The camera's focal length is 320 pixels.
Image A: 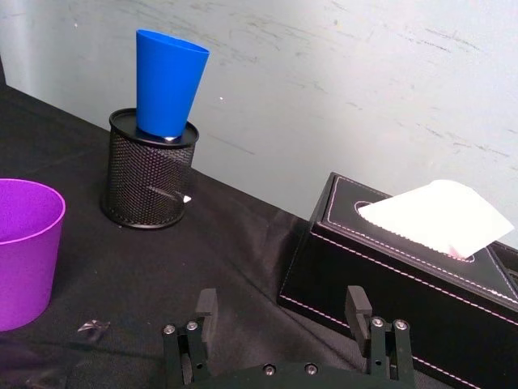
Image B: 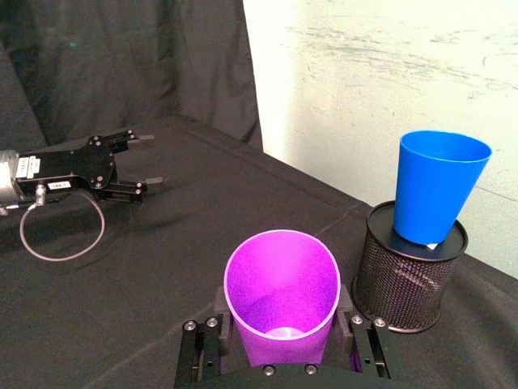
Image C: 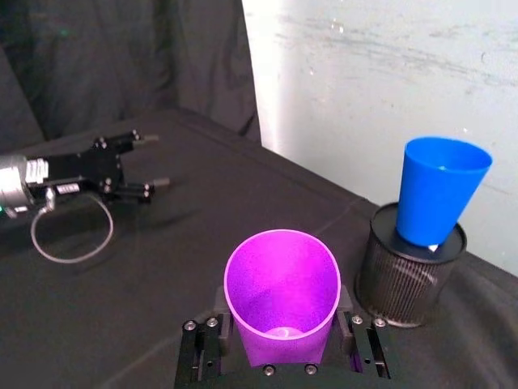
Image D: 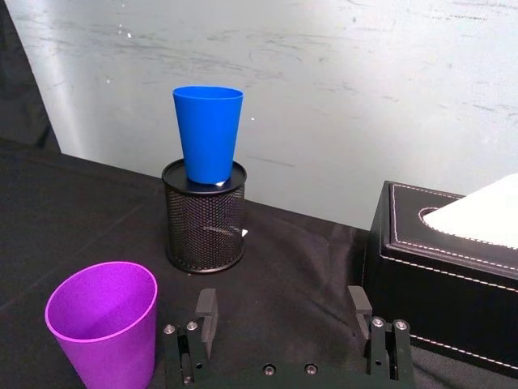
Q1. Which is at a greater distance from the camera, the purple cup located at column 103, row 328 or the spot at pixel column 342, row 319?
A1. The spot at pixel column 342, row 319.

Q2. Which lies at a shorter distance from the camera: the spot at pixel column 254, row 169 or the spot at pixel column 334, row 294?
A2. The spot at pixel column 334, row 294.

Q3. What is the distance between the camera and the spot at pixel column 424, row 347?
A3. 263 mm.

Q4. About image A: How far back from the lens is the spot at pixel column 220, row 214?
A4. 382 mm.

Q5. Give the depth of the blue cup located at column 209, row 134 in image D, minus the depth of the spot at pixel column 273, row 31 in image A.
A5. -330 mm.

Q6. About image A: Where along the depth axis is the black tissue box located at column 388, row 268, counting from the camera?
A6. 239 mm.

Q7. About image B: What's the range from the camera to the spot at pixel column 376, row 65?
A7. 678 mm.

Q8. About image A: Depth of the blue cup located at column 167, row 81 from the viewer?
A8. 266 mm.

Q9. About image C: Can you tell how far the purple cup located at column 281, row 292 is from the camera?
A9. 178 mm.

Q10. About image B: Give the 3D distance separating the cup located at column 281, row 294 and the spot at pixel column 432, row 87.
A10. 591 mm.

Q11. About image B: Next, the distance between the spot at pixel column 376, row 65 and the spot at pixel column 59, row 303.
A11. 700 mm.

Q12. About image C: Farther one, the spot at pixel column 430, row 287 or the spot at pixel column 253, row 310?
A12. The spot at pixel column 430, row 287.

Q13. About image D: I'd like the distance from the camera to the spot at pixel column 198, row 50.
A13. 680 mm.

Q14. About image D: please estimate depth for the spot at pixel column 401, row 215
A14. 277 mm.

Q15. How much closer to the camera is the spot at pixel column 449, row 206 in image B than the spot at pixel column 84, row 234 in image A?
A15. 52 mm.

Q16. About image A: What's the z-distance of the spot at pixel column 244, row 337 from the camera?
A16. 247 mm.

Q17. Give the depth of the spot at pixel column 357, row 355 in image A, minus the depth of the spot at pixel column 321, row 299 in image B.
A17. 94 mm.

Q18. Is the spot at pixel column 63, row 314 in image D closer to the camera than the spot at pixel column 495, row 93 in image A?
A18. Yes.

